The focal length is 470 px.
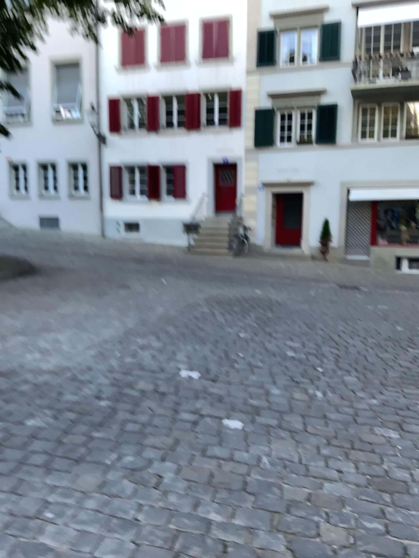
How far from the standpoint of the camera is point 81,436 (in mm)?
2623

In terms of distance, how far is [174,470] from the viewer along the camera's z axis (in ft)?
7.60

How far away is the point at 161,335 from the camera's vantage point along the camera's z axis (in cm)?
491

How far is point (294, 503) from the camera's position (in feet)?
6.98

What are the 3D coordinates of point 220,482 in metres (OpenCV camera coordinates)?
(0.06, 1.01, 2.25)

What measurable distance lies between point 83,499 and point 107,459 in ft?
1.12

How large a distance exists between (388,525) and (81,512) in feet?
4.29

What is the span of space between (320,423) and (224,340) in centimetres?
204

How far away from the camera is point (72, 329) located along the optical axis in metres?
4.89

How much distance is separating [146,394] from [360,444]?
4.72ft

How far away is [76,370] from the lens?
3.67 meters

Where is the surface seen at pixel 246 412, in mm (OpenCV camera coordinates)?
(250, 917, 3086)

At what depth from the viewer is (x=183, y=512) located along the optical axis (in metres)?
2.01

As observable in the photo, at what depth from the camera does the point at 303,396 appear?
3.43 meters

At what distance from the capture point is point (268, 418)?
9.87 ft

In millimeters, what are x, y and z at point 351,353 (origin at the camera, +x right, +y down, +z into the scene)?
(1426, 803, 4684)

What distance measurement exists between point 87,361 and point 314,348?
7.43ft
